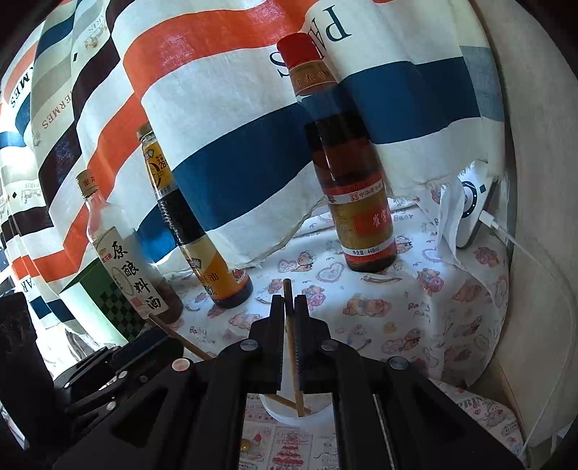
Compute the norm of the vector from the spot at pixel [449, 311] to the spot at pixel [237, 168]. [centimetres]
25.5 centimetres
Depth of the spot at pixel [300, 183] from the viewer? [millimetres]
207 millimetres
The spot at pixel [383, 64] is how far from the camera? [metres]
0.115 metres
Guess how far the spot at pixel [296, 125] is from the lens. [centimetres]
19.3 centimetres
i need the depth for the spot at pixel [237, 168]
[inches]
6.6 inches
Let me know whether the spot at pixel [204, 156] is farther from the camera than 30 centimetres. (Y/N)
N
